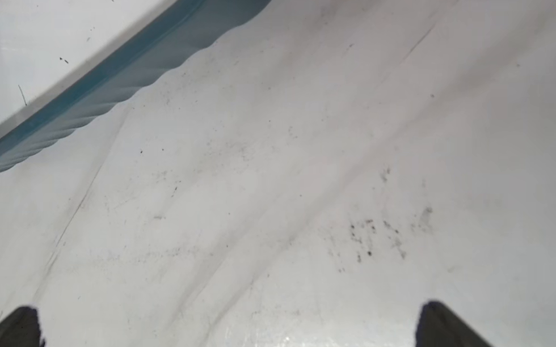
Where along the depth axis is point (33, 195), counting from the camera? In cm, please.
Around 30.5 cm.
Between point (334, 177) and point (518, 5), which is nearer the lens?
Point (518, 5).
How far from the camera would you say point (7, 215) is? In cm, please.
Around 33.0 cm.
